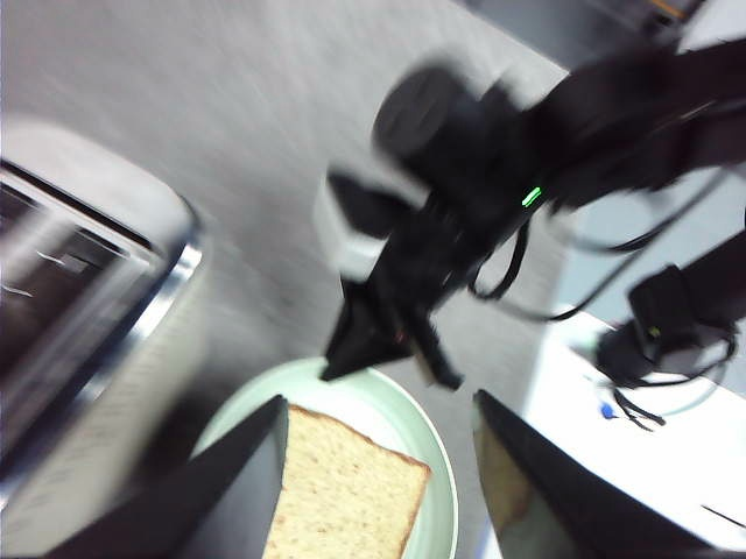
lateral correction for the bread at (344, 495): left
remaining end effector advance to the plate at (437, 502) (cm): 21.1
the plate at (437, 502) side relative to gripper (left/right): right
the bread at (344, 495) up/down from approach axis (gripper frame) (cm): down 20.9
gripper advance to level with the bread at (344, 495) (cm): 20.0
